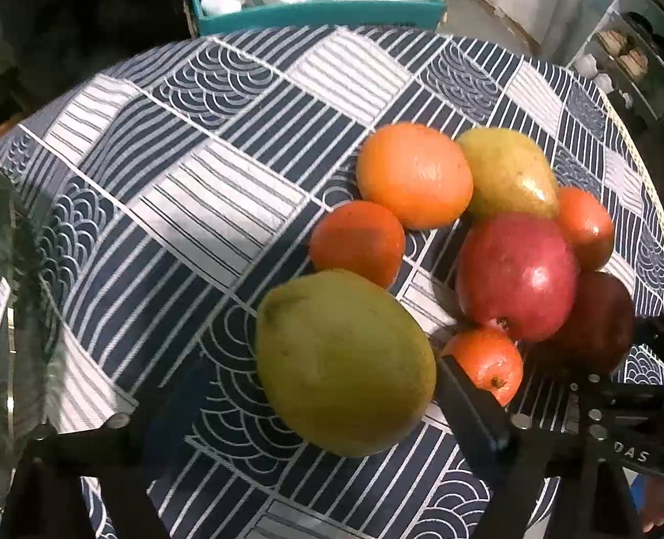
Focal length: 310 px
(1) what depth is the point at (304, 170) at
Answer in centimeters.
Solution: 17.8
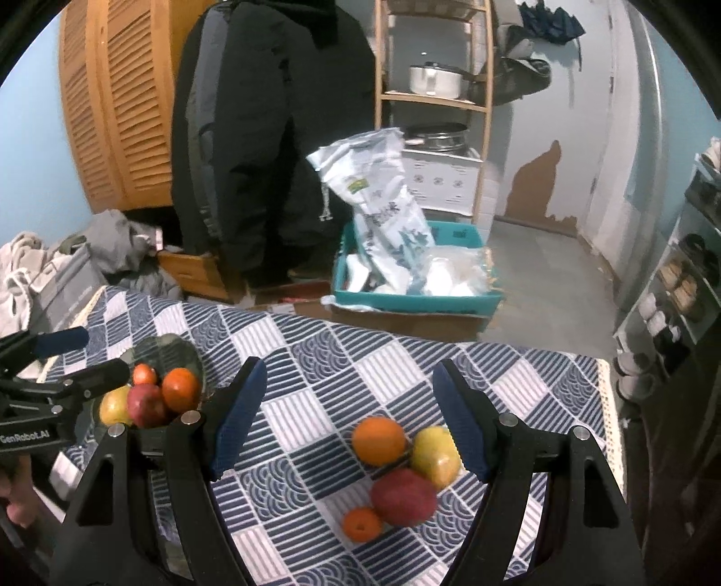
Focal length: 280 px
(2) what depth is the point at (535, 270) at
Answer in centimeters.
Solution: 114.6
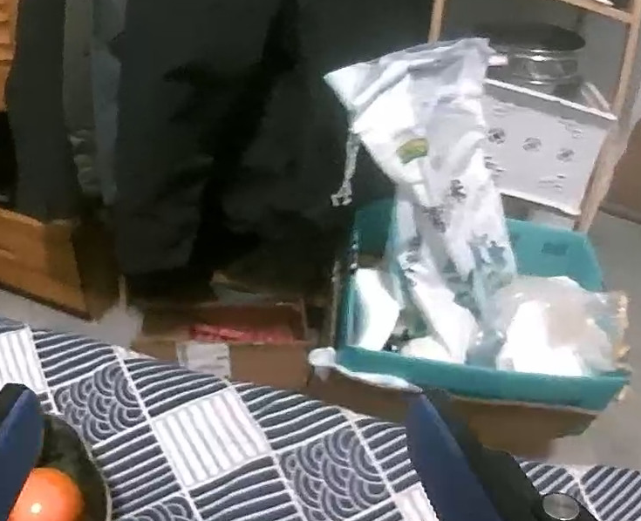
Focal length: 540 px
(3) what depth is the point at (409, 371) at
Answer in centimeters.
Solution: 54.9
